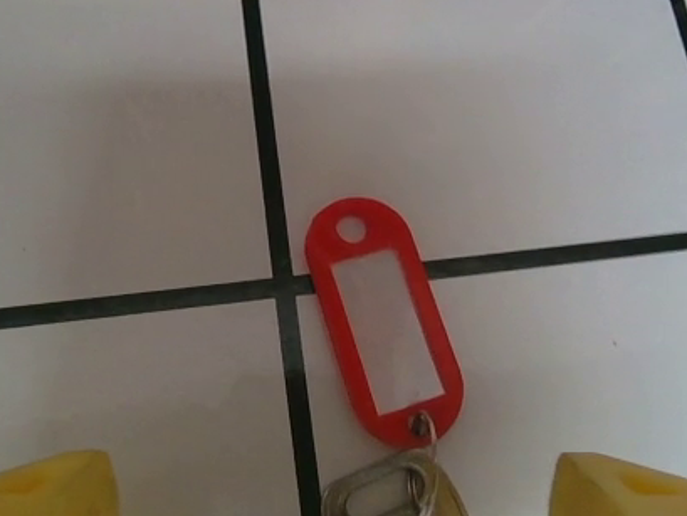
The small red-tagged key at (x=358, y=236), length end to end?
=> The real-world length of the small red-tagged key at (x=358, y=236) comes to approximately 4.9 cm.
width of the small red-tagged key at (x=358, y=236)?
=> The span of the small red-tagged key at (x=358, y=236) from edge to edge is 2.2 cm.
Checking: how far is the small red-tagged key at (x=358, y=236) from my camera right now?
=> From where the picture was taken, the small red-tagged key at (x=358, y=236) is about 13.2 cm away.
